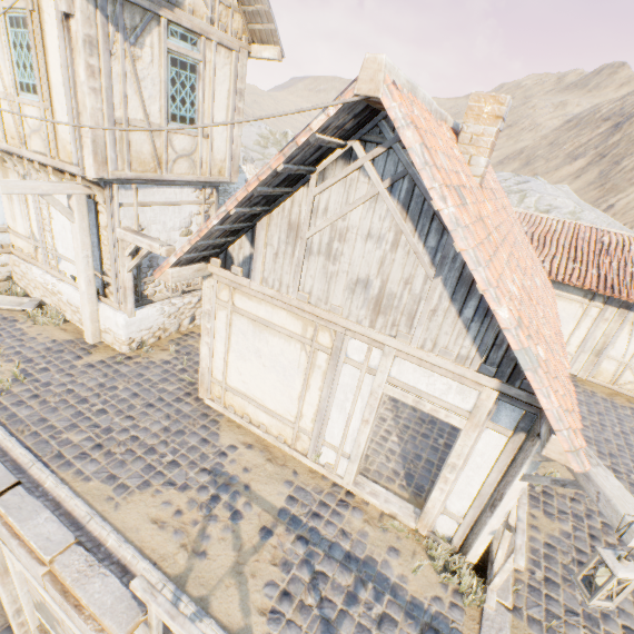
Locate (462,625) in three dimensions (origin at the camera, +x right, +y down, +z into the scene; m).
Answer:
(1.94, 4.13, 4.62)

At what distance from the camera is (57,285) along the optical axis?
9294mm

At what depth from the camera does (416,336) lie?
4.71m

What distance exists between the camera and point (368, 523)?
18.8ft

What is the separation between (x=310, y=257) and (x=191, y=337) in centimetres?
593

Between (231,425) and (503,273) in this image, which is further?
(231,425)

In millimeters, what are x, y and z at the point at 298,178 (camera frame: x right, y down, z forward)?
(-246, -1834, 4807)

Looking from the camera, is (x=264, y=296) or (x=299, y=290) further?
(x=264, y=296)

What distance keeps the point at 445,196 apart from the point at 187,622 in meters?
4.64

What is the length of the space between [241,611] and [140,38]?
30.7 feet

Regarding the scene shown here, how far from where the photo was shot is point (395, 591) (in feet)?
15.9

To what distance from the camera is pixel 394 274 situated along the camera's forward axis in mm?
4664

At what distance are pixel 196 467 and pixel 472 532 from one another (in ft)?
14.9

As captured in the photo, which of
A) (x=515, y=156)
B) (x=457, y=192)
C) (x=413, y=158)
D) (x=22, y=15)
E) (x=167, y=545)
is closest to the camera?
(x=413, y=158)

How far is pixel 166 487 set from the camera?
564 cm

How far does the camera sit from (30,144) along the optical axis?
24.0 ft

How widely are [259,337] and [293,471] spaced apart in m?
2.52

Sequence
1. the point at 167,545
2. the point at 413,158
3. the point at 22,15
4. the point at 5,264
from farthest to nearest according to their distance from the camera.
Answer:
the point at 5,264, the point at 22,15, the point at 167,545, the point at 413,158

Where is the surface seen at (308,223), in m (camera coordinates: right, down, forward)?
(-0.12, -1.31, 5.05)

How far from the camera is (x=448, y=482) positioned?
5.19 metres

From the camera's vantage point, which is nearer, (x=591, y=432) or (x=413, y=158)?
(x=413, y=158)

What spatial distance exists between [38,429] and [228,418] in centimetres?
329

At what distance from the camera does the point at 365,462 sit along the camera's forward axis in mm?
6911
